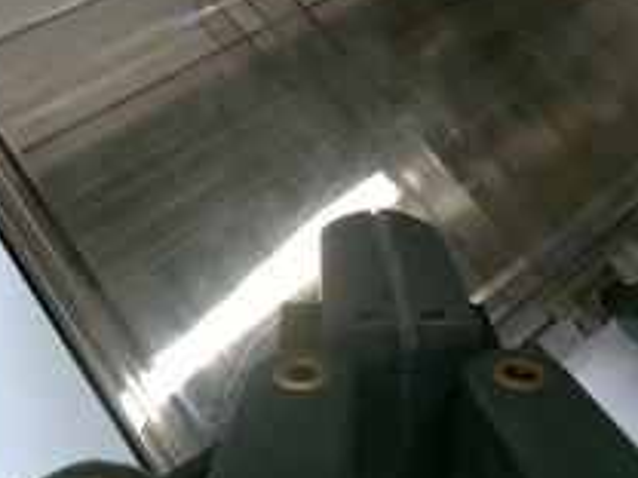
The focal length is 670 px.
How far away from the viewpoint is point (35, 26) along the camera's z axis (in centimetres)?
16.2

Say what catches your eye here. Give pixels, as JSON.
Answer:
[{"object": "lid", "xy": [351, 59]}]

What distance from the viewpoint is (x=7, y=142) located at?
0.389 feet

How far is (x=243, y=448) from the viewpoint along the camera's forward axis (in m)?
0.06

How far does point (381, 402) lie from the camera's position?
80 mm

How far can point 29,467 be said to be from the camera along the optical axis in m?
0.19

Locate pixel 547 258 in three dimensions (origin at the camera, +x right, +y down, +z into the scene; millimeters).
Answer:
(41, 4, 120)

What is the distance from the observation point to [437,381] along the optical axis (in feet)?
0.26

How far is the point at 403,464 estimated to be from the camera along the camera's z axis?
8.1cm

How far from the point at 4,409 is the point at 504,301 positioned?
15.4 cm

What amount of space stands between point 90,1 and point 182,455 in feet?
0.40

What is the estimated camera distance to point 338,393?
69 mm

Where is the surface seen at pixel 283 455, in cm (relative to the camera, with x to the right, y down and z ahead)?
(-0.3, 2.0, 6.1)

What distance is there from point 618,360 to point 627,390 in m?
0.01
